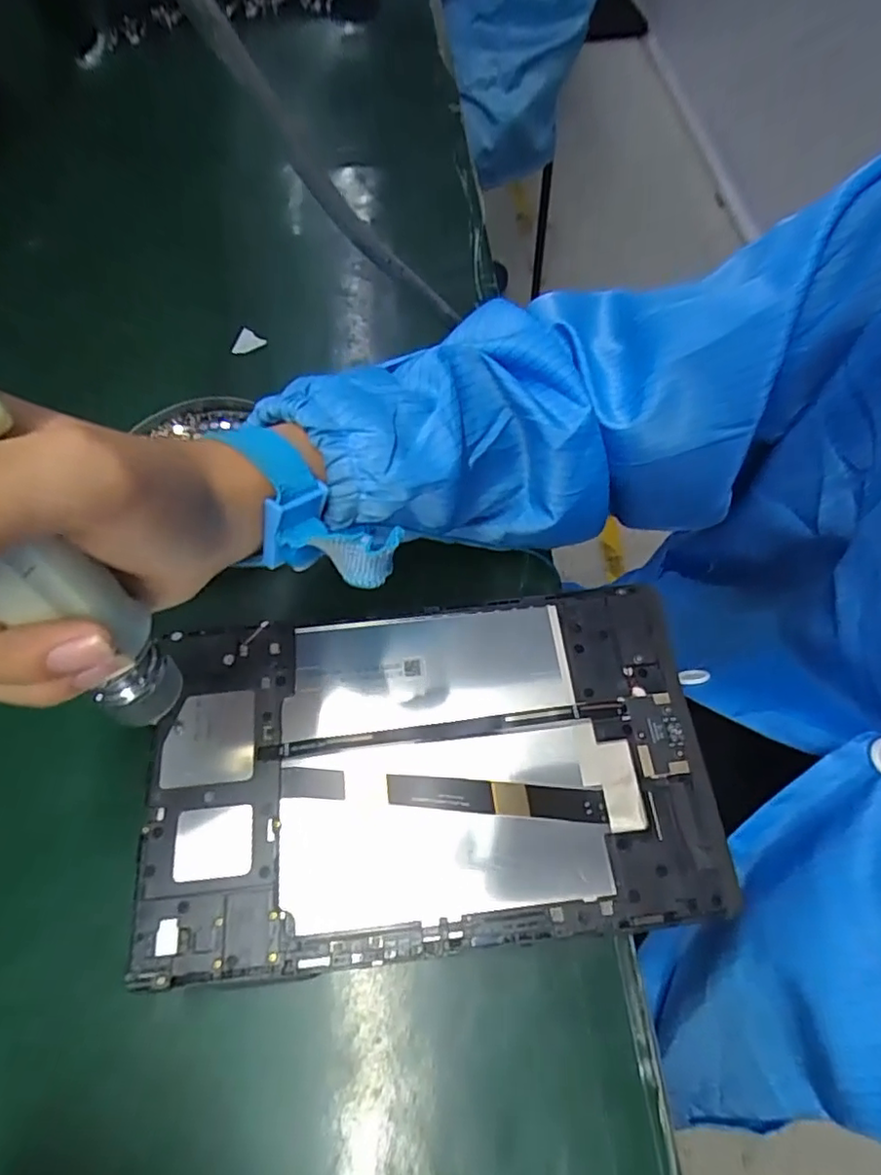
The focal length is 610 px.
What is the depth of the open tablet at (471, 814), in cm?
27.6
